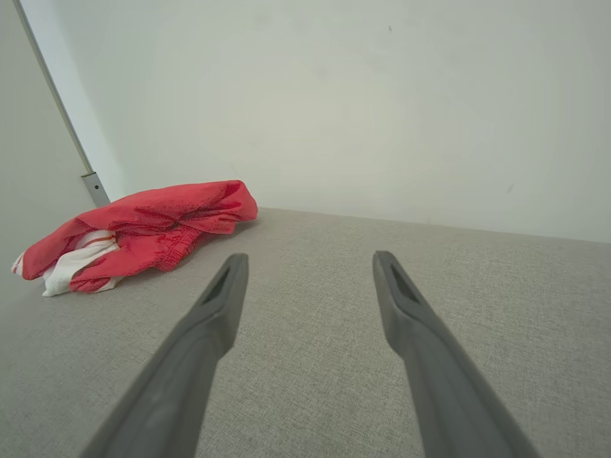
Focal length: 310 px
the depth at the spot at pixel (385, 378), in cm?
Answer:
19.4
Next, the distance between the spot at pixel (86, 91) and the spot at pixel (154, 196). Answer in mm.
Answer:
886
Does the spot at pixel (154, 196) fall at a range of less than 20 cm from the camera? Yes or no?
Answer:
no
